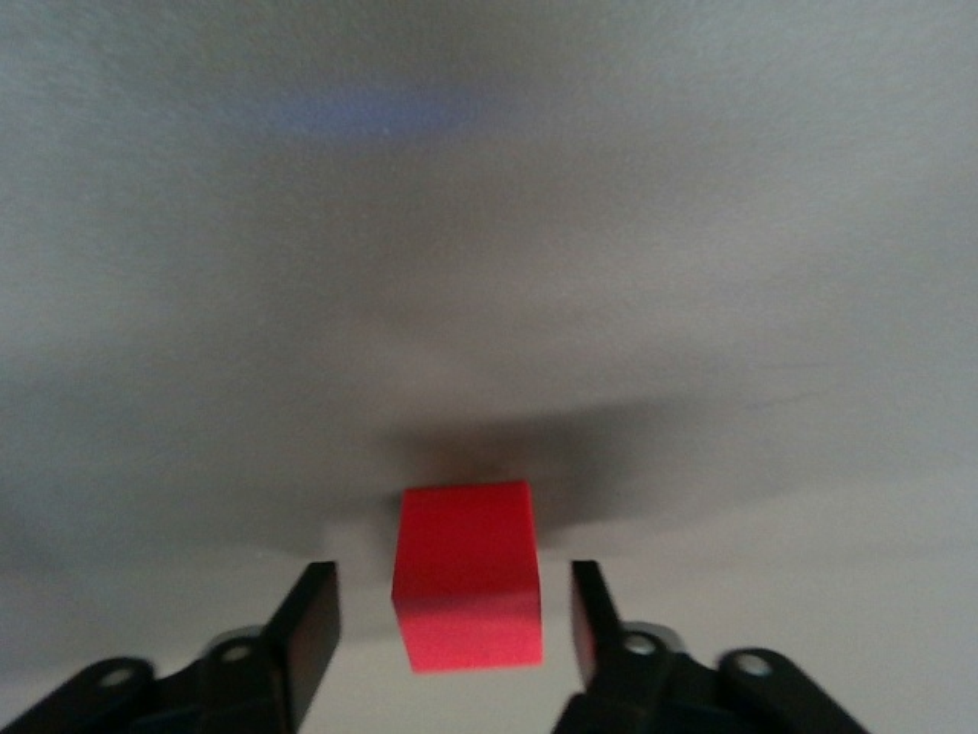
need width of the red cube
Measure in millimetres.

Maybe 36 mm.

